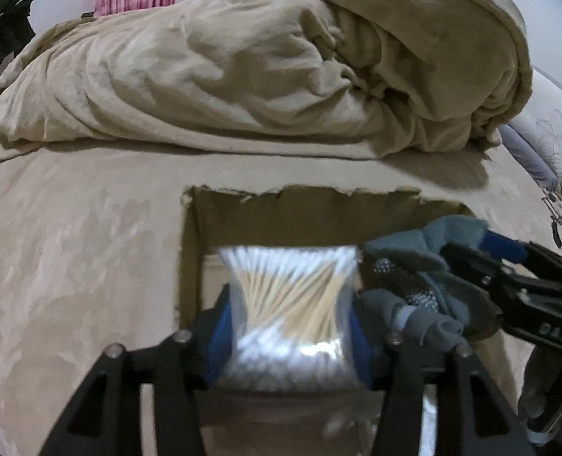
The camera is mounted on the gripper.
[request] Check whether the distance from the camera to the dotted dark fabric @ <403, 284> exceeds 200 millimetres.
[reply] No.
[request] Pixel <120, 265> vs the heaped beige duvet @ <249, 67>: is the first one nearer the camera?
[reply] Yes.
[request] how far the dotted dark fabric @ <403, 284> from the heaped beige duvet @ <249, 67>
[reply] About 25.4 centimetres, straight-line.
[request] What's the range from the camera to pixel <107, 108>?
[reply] Roughly 23.2 centimetres.
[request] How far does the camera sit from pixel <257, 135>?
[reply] 29.3 centimetres or so.
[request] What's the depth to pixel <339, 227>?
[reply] 18.6 centimetres.
